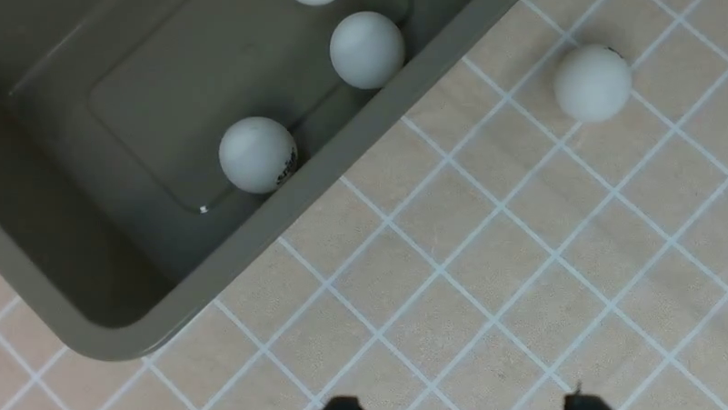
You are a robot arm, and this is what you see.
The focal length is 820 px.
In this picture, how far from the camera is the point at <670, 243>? 42.3 centimeters, roughly.
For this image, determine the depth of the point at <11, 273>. Estimated at 37.8 centimeters.
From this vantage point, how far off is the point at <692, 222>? Estimated at 42.3 centimeters.
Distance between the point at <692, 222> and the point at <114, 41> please It's about 34.0 centimeters.
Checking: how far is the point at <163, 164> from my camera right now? It's about 47.6 centimeters away.
